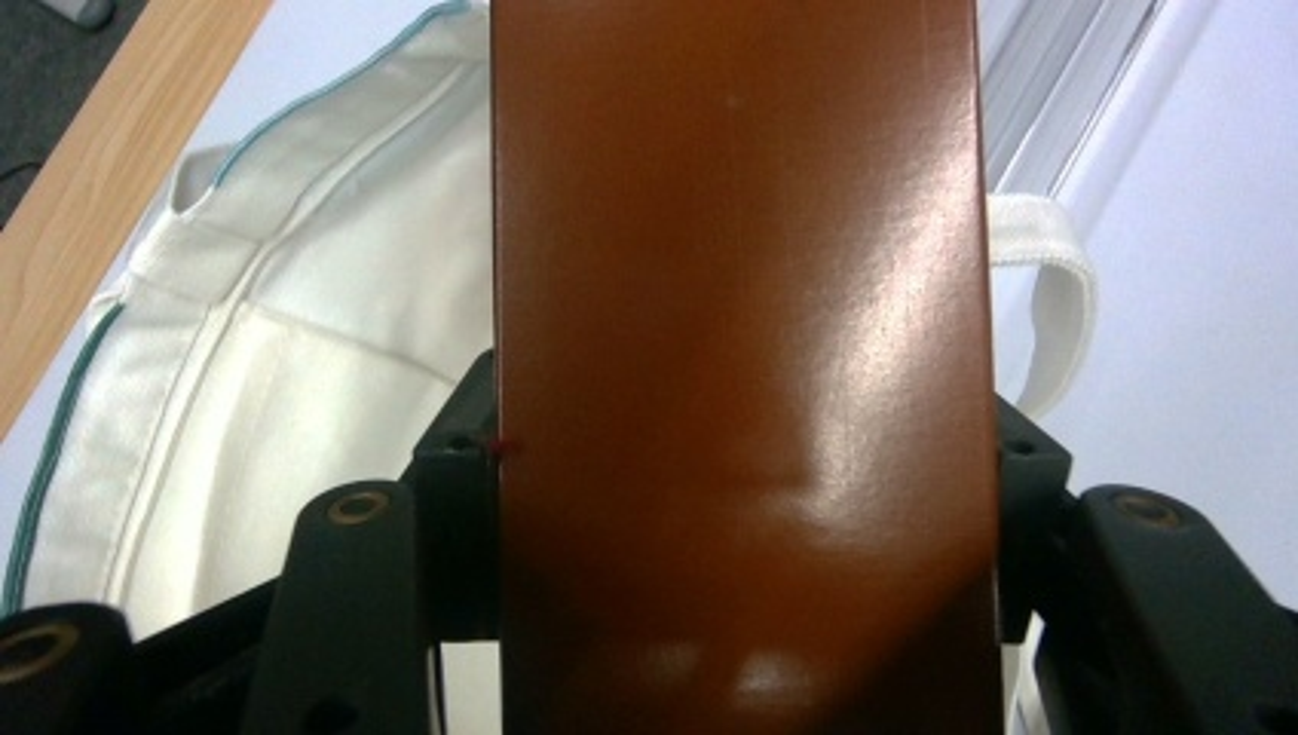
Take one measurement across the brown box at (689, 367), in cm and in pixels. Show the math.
Real size: about 5.5 cm
Endpoints: (501, 370), (991, 364)
Size in the image = sqrt((991 - 501)^2 + (370 - 364)^2) = 490 px
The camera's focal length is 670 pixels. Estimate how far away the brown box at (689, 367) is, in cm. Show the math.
Distance = focal length * real size / size in the image = 670 * 5.5 / 490 = 7.5 cm
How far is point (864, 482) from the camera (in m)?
0.074
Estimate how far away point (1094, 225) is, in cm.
26.1
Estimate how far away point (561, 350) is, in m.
0.076
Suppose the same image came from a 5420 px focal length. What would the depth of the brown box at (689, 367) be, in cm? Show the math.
Distance = focal length * real size / size in the image = 5420 * 5.5 / 490 = 60.8 cm
